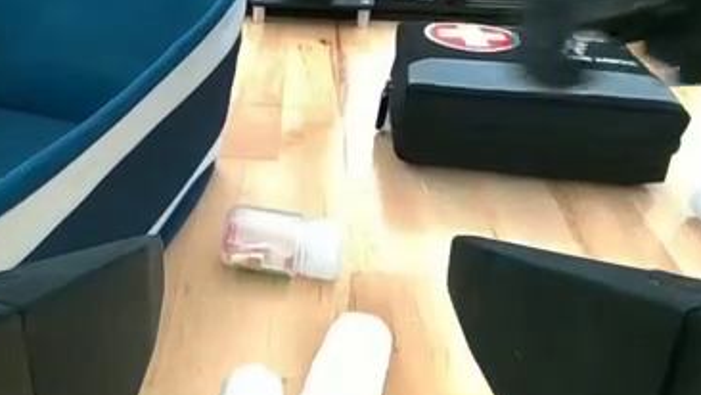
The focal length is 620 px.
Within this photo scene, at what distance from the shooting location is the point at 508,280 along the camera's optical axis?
94 millimetres

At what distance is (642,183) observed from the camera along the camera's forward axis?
43.7 cm

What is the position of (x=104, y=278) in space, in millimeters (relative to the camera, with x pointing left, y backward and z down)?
(32, -77, 11)

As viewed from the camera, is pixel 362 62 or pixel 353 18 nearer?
pixel 362 62

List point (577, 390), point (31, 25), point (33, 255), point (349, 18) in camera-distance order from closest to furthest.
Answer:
point (577, 390)
point (33, 255)
point (31, 25)
point (349, 18)

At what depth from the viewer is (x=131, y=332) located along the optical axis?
0.283 feet

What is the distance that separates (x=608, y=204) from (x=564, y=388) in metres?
0.368

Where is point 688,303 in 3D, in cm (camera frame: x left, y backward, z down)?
(-3.3, -6.8, 1.0)

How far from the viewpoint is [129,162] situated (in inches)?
9.72

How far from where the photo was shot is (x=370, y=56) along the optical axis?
0.578 m

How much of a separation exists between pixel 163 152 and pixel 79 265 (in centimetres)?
22.1

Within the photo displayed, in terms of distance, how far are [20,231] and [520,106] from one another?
31.3 cm

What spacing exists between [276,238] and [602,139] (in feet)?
0.730

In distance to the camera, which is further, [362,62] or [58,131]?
[362,62]

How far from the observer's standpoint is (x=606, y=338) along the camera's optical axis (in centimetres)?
7.6

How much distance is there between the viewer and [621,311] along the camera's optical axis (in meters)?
0.074

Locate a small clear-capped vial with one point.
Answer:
(280,246)

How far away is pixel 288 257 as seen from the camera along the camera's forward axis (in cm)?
33.0
